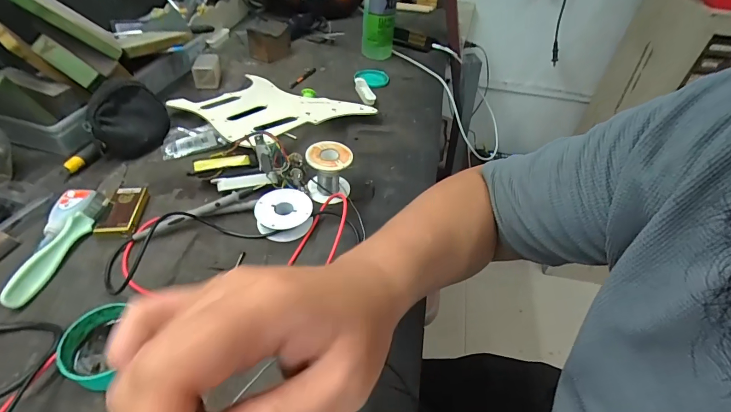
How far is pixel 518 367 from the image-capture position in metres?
0.541

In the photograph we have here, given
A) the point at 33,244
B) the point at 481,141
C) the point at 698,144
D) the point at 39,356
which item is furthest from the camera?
the point at 481,141

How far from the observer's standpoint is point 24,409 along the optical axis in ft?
0.887

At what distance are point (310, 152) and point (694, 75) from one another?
0.932 m

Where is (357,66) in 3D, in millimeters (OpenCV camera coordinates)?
(-15, -269, 712)

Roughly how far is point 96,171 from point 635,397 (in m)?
0.596

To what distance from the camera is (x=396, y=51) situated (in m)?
0.795

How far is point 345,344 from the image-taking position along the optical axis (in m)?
0.161

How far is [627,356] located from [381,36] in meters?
0.687

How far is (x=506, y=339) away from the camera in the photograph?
109.3 cm

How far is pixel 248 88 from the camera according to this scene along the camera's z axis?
0.617 meters

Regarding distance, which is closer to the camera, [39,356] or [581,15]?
[39,356]

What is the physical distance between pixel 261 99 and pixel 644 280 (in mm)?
548

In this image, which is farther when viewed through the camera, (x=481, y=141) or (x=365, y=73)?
(x=481, y=141)

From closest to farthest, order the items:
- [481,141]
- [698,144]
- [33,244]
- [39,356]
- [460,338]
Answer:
1. [698,144]
2. [39,356]
3. [33,244]
4. [460,338]
5. [481,141]

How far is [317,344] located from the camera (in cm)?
15.7

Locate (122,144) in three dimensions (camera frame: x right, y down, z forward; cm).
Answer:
(-30.5, -7.8, 46.2)

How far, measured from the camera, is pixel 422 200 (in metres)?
0.373

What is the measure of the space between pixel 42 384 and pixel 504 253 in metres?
0.434

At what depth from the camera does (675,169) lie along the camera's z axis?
9.46 inches

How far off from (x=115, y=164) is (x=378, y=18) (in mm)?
536

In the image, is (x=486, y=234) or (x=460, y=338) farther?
(x=460, y=338)

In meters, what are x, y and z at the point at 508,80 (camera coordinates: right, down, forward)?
(0.500, -0.439, 1.289)
